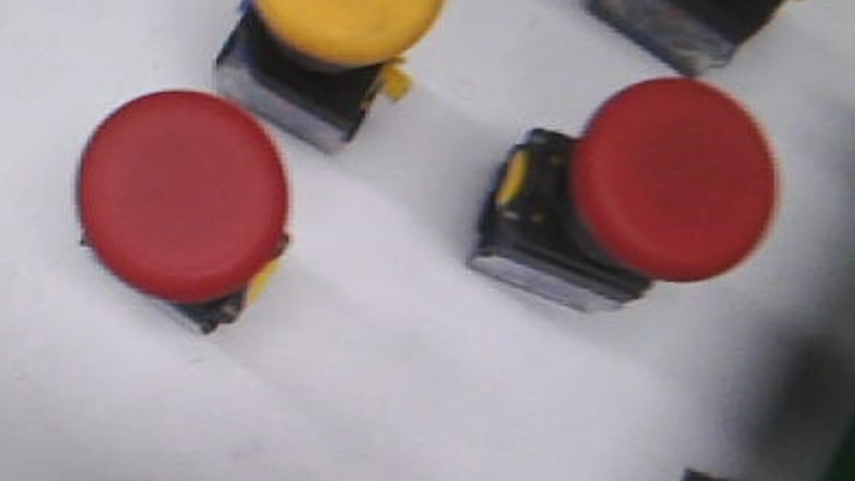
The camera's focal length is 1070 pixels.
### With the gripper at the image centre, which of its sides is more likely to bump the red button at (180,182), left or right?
left

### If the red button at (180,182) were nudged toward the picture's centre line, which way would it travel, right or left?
right

